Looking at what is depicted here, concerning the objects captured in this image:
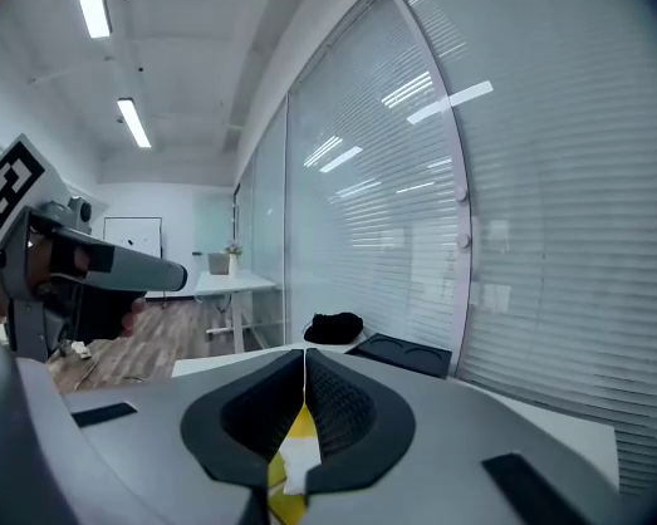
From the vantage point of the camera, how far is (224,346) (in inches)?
72.66

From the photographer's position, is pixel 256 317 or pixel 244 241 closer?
pixel 256 317

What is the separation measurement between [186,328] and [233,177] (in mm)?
3152

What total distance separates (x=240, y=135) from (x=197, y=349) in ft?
12.012

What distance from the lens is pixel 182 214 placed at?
3098 millimetres

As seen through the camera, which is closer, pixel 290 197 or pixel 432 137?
pixel 432 137

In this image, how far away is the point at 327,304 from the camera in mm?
867

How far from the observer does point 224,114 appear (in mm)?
2387

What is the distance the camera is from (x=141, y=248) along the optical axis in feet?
8.355

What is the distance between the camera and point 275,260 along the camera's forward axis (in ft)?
4.702

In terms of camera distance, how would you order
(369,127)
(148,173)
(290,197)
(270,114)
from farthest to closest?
1. (148,173)
2. (270,114)
3. (290,197)
4. (369,127)

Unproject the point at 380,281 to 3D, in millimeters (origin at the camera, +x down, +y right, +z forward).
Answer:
(64, 167, 608)

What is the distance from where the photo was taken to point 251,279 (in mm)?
1656

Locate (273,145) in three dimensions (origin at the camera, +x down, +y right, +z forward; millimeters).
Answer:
(-1070, -490, 1497)

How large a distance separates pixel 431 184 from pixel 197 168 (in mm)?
4392

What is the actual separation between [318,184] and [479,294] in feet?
2.656

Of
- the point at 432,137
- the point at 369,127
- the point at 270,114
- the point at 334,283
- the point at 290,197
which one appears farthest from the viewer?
the point at 270,114

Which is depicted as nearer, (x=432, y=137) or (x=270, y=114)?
(x=432, y=137)

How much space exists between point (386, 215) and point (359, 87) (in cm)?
57.6

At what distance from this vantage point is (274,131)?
1.460 metres

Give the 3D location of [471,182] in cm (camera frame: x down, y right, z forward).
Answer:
(-17.7, 33.1, 36.1)

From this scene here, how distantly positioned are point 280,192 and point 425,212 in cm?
112.9

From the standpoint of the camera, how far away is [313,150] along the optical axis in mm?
930
